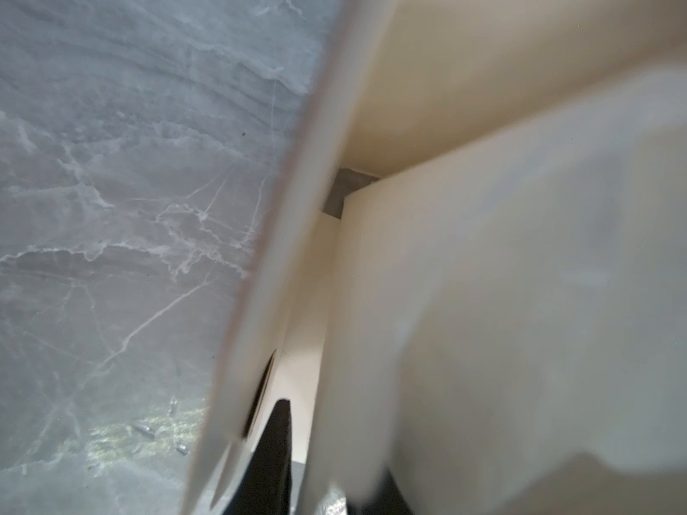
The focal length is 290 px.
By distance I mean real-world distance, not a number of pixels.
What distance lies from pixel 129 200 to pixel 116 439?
0.094m

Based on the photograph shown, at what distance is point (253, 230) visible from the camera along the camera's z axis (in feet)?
0.423

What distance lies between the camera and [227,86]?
0.128m

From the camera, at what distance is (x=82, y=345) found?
11.3 cm

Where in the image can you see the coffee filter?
(545,267)

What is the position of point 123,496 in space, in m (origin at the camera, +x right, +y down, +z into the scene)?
(-0.091, 0.092, 0.115)

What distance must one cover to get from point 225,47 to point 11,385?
0.161m

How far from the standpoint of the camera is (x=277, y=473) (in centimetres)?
6.5

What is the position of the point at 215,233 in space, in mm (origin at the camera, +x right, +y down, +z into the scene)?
(-58, -10, 125)

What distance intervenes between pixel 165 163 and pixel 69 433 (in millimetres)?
112

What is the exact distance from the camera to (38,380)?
0.359ft

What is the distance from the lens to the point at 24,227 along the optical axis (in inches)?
4.30

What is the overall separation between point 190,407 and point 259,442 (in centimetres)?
6.8

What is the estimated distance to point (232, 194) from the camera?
0.127 meters

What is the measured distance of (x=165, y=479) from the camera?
11.9 centimetres
